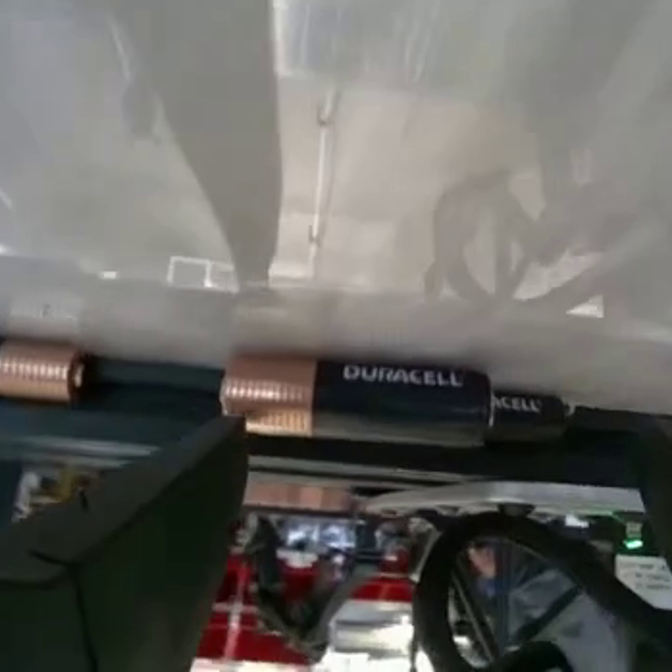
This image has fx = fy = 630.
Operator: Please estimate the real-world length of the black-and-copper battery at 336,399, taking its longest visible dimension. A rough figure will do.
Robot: 2 in.
